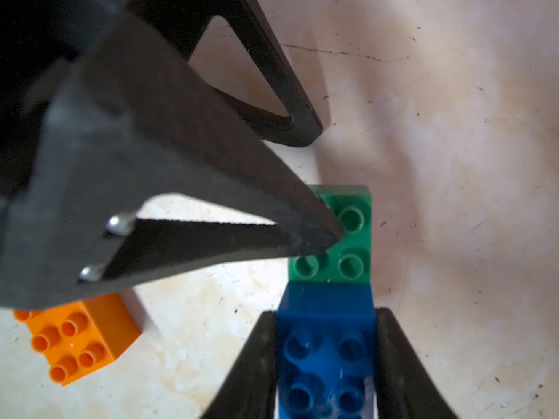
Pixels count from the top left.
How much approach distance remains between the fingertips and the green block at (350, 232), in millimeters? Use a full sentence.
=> To be level with the green block at (350, 232), the gripper must still advance 20 millimeters.
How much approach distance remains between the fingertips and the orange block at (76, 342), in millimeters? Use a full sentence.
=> To be level with the orange block at (76, 342), the gripper must still advance 26 millimeters.
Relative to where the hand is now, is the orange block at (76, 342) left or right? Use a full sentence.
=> In this image, the orange block at (76, 342) sits on the gripper's left.
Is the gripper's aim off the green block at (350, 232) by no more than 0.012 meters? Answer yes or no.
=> No
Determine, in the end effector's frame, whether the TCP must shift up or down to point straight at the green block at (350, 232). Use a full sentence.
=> In the gripper's frame, the vertical direction toward the green block at (350, 232) is up.
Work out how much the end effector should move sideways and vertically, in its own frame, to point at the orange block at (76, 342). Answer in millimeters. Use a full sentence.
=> The in-plane displacement from the gripper axis to the orange block at (76, 342) amounts to 121 millimeters to the left and 42 millimeters down.
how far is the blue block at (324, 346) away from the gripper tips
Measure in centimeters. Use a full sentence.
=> The straight-line distance between the gripper tips and the blue block at (324, 346) is 1.0 centimeters.
